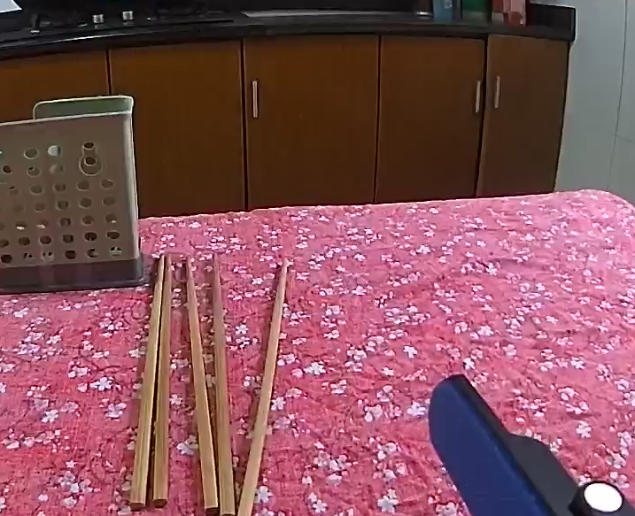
**In this photo, does the spot at (460, 184) lie less than 36 inches from the point the shot was taken from? (Y/N)**
N

**Camera-to-spot at (427, 505) range? Roughly is fine. Say it as you would aloud.**
ten inches

**What's the z-distance of the spot at (189, 97) from the camera? Roughly is fine. Say it as you would aloud.**
fifty-eight inches

